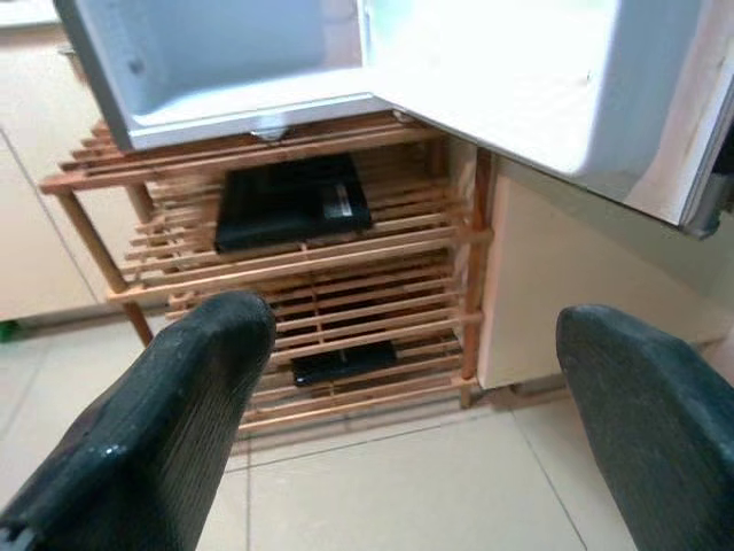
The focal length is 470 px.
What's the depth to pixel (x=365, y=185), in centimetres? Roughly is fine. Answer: Estimated at 90 cm.
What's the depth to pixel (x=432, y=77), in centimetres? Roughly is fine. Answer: Estimated at 45 cm.
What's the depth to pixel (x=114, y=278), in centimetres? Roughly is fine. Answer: Estimated at 69 cm.
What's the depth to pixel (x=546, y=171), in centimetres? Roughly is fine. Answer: Estimated at 36 cm.
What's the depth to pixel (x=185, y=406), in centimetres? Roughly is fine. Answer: Estimated at 6 cm.
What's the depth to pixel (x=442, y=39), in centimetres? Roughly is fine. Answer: Estimated at 43 cm.
